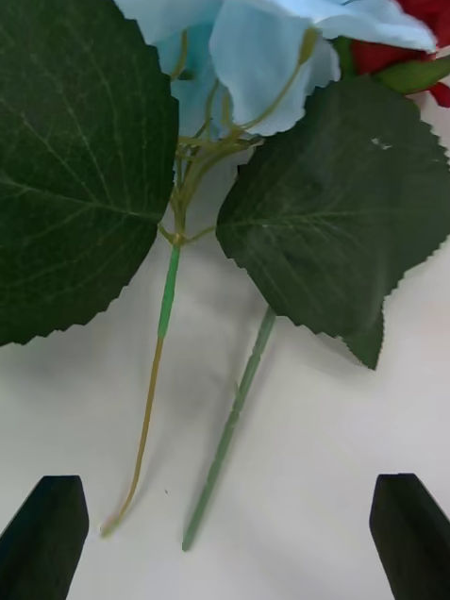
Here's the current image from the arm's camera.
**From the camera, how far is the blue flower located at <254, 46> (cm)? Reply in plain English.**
The blue flower located at <254, 46> is at a depth of 9.8 cm.

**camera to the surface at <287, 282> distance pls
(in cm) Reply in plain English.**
The camera is separated from the surface at <287, 282> by 13.0 cm.

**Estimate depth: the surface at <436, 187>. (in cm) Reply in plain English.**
Measured from the camera, the surface at <436, 187> is 14.8 cm away.

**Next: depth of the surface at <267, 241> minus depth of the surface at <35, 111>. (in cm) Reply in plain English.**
From the viewpoint, the surface at <267, 241> is farther than the surface at <35, 111> by approximately 4.6 cm.

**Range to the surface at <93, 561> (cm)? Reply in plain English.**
The range from the camera to the surface at <93, 561> is 23.7 cm.

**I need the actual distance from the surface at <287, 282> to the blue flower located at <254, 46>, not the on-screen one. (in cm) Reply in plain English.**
The direct distance between the surface at <287, 282> and the blue flower located at <254, 46> works out to 7.0 cm.

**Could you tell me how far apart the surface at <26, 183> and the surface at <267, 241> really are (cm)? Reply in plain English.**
A string stretched from the surface at <26, 183> to the surface at <267, 241> would measure 7.4 cm.

